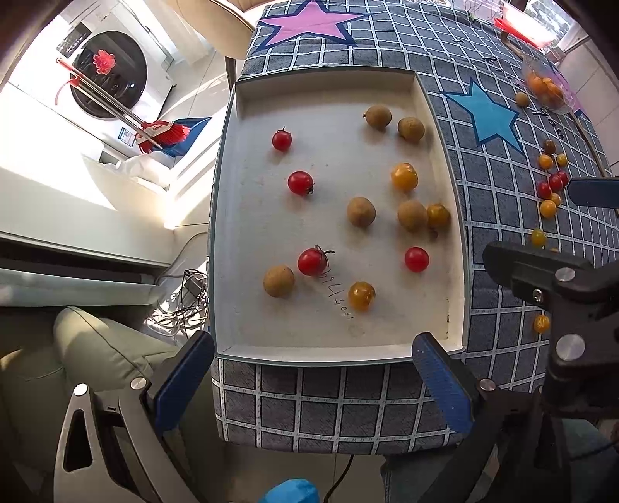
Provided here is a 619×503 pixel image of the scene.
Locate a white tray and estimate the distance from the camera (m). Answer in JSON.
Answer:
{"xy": [247, 216], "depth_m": 0.223}

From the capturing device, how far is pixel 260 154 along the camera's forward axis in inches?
9.00

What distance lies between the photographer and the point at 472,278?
0.193m

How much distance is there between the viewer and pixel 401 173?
0.620ft

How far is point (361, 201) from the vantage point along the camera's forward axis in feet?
0.624

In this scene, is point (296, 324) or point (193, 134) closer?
point (296, 324)

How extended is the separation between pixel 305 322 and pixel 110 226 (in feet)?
2.357

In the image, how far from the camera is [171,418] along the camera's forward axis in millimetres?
62

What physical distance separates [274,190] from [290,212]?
0.028 m

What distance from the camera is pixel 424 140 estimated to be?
21.0cm

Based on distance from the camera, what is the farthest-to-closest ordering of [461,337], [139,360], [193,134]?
[193,134], [139,360], [461,337]

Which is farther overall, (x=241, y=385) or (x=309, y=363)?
(x=241, y=385)

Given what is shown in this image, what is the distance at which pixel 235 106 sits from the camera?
219 millimetres

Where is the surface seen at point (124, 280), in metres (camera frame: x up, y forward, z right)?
(-0.059, 0.664, -0.669)

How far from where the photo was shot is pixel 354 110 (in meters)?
0.222

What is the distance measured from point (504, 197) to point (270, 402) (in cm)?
33.1

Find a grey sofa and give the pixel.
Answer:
[96,348]

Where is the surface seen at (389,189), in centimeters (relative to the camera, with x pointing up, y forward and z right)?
(7.0, 20.9, 7.3)

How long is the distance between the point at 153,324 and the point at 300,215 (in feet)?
3.149
